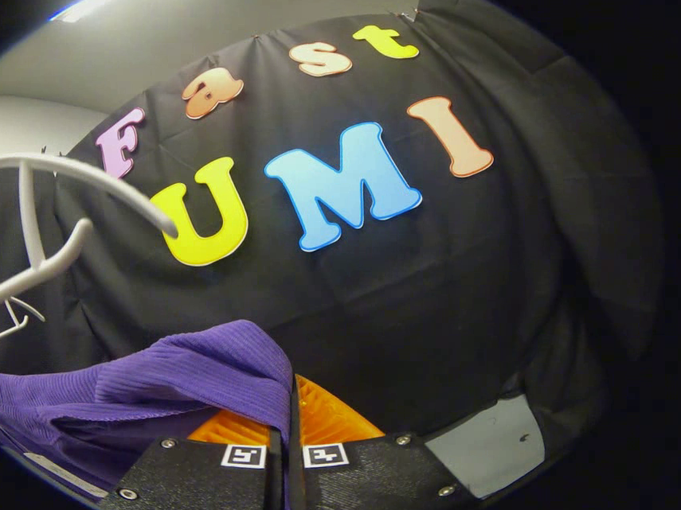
* **the spot at (277, 408) camera depth:** 10 centimetres.
* **measured depth of the purple knit @ (186, 376):** 10 centimetres.
* **estimated depth of the spot at (483, 266):** 67 centimetres.
